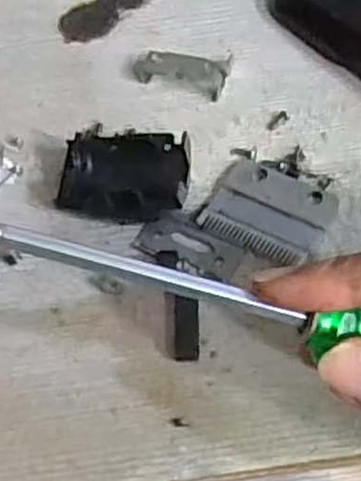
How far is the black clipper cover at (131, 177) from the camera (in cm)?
29.7
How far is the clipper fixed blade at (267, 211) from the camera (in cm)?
28.6
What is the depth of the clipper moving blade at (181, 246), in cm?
28.3
